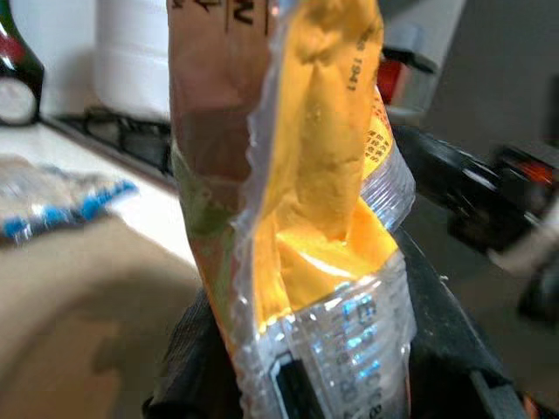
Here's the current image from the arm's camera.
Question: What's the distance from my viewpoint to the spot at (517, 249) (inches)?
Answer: The spot at (517, 249) sits about 7 in away.

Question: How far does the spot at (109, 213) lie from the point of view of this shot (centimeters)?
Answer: The spot at (109, 213) sits about 28 cm away.

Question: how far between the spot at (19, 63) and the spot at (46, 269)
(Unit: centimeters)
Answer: About 43 cm.

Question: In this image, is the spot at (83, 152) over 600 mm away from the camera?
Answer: no

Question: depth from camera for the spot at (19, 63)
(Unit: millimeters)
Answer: The spot at (19, 63) sits about 490 mm away.

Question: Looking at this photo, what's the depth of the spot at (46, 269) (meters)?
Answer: Maybe 0.21 m.

